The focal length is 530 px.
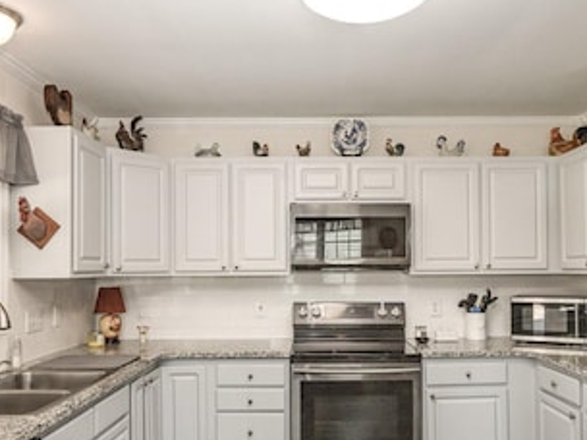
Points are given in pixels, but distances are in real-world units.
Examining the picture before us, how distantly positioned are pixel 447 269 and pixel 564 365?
103 centimetres

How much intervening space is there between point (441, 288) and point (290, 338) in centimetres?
115

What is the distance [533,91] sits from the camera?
3.41 meters

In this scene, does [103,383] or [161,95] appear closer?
[103,383]

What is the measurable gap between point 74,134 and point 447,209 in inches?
91.0

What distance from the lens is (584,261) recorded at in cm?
311

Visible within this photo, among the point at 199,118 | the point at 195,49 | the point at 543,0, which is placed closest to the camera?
the point at 543,0

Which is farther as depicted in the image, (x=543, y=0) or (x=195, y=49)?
(x=195, y=49)

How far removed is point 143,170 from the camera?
3505mm

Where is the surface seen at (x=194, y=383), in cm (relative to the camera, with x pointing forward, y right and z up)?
(314, -60, -100)

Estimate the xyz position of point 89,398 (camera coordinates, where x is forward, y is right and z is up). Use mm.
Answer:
(2049, -804, -714)

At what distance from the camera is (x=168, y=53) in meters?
2.85

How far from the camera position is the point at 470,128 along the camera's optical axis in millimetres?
3943

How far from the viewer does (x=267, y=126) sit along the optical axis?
156 inches

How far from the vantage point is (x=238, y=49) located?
278 cm

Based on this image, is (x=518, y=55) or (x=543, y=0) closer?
(x=543, y=0)

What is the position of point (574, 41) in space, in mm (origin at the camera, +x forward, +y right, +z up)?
(2676, 1379, 854)

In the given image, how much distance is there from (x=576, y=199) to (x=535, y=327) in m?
0.85

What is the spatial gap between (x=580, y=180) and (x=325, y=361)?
1.91 metres

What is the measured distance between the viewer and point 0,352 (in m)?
2.69

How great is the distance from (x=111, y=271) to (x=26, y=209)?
0.60 m

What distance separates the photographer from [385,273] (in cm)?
375

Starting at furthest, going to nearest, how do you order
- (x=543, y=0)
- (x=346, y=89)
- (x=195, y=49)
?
(x=346, y=89) > (x=195, y=49) > (x=543, y=0)
